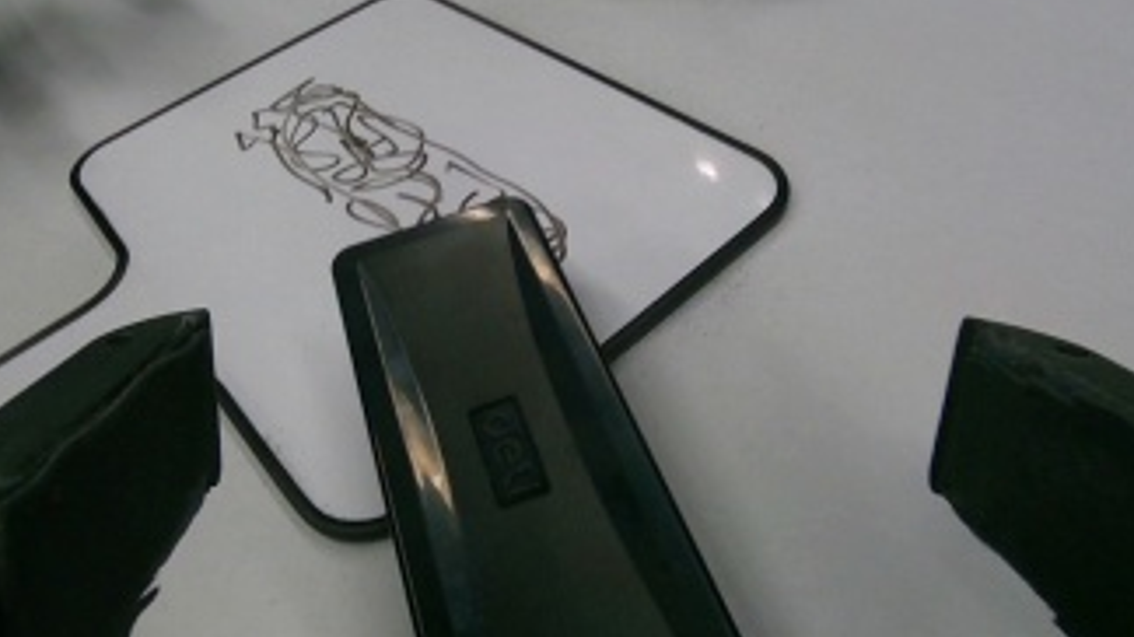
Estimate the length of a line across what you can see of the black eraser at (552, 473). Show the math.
True size ≈ 4.7 cm
Edge pixels: (393, 523), (643, 445)
Size in the image = √((643 − 393)² + (523 − 445)²) = 262 px
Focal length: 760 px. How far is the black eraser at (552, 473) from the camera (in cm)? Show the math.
Depth = focal length × true size / size in the image = 760 × 4.7 / 262 = 13.6 cm
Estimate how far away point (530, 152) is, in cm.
24.3
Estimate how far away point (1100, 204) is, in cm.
19.9
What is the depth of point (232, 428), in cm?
19.2
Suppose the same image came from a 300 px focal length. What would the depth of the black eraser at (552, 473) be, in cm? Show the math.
Depth = focal length × true size / size in the image = 300 × 4.7 / 262 = 5.4 cm
